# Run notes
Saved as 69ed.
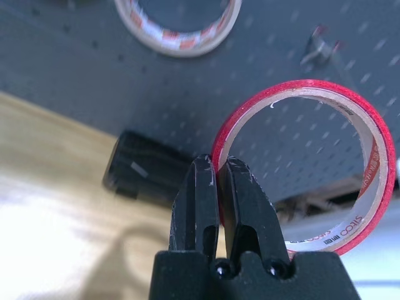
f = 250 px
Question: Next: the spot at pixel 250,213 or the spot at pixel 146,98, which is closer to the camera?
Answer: the spot at pixel 250,213

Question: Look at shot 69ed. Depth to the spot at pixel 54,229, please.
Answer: approximately 10.6 inches

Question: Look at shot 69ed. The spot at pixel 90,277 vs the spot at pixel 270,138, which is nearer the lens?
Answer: the spot at pixel 90,277

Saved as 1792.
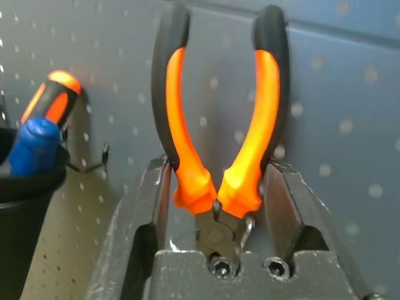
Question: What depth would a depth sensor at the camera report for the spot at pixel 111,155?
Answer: approximately 7.7 inches

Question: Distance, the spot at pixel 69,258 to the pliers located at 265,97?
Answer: approximately 10.2 inches

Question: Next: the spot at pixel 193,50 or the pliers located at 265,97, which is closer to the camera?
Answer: the pliers located at 265,97

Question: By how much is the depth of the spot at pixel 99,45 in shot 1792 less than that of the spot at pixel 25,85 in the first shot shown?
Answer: 4.1 inches

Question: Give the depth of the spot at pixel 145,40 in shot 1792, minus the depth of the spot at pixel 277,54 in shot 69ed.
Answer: -2.5 inches

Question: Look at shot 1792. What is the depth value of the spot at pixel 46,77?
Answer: approximately 8.4 inches

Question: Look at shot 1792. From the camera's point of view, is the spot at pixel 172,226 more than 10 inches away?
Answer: no

